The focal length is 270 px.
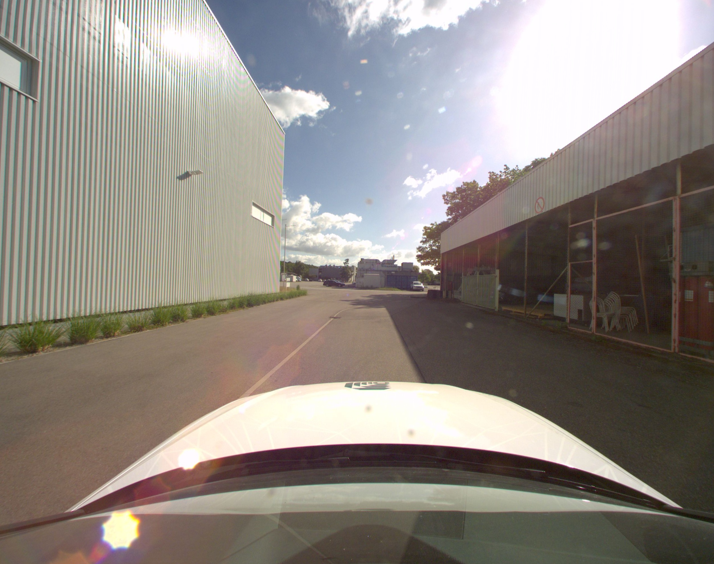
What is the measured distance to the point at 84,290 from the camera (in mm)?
8215

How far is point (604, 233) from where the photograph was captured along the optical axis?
50.8ft

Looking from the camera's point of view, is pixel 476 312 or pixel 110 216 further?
pixel 476 312

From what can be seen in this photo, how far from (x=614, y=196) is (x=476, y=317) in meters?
8.06

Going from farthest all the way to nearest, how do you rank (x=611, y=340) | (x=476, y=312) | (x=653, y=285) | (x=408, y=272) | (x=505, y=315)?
(x=408, y=272), (x=476, y=312), (x=505, y=315), (x=611, y=340), (x=653, y=285)

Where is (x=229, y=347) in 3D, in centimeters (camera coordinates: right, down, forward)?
(-287, 146, 629)

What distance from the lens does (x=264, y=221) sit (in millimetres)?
21517

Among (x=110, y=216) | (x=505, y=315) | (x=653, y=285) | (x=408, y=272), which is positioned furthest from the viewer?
(x=408, y=272)

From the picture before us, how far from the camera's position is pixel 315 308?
14821 mm

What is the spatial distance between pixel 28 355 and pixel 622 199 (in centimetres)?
1941

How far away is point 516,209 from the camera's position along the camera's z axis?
10985mm

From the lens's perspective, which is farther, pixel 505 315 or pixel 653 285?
pixel 505 315

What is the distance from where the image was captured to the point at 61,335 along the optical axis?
5470 mm

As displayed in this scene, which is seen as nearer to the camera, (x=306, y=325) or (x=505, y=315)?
(x=306, y=325)

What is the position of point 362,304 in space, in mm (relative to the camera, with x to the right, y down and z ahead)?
(450, 1485, 18417)

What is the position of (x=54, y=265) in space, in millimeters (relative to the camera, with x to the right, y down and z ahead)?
(-8004, -436, 7443)

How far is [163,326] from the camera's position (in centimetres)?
798

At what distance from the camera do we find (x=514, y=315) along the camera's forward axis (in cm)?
1116

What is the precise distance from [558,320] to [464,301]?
9.80 m

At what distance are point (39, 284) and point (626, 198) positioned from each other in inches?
813

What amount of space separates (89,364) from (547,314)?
13806 mm

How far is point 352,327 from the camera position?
9267mm

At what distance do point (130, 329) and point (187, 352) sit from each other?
269 centimetres
